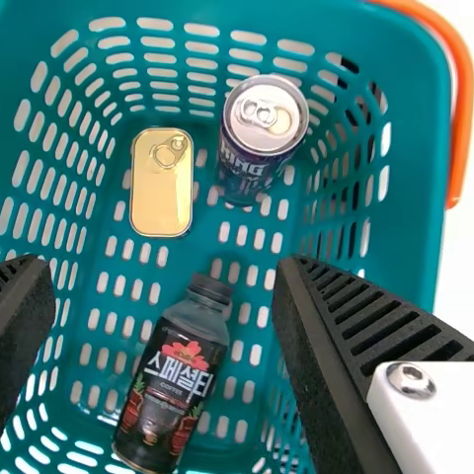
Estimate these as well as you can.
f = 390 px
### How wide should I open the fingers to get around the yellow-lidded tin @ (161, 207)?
Looks like 5.4 centimetres.

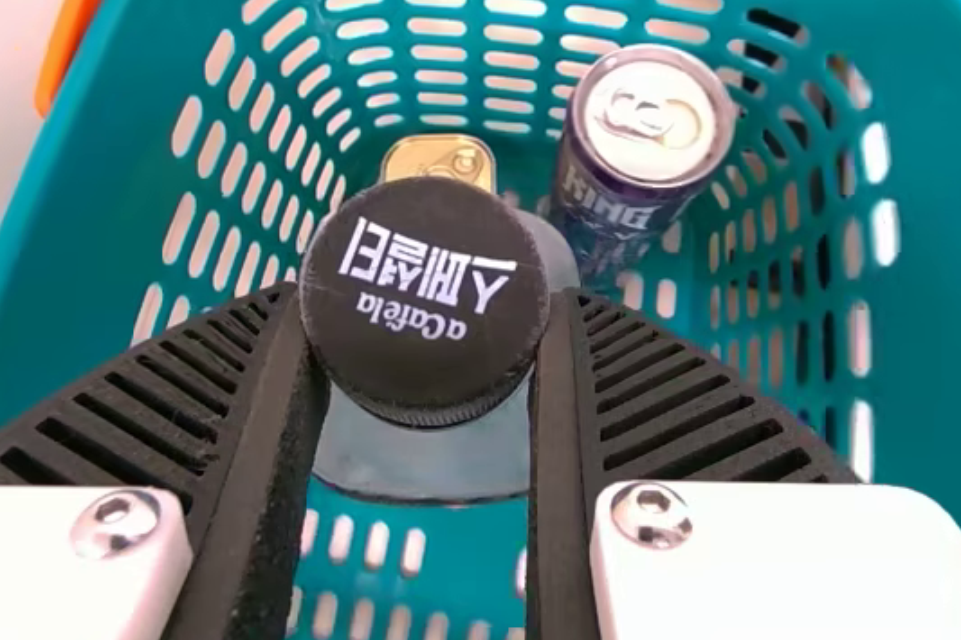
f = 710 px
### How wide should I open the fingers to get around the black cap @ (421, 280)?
Looks like 3.8 centimetres.

